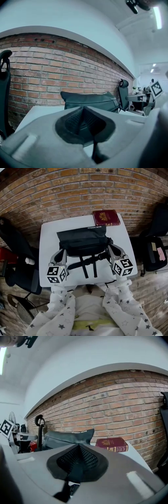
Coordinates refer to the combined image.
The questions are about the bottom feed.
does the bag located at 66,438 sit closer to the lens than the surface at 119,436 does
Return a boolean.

true

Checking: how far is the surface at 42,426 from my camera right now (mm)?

503 mm

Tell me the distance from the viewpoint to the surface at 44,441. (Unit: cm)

23.8 cm

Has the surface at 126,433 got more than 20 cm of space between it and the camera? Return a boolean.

true

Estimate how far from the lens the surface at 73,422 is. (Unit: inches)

22.3 in

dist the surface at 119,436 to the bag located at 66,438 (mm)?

440 mm

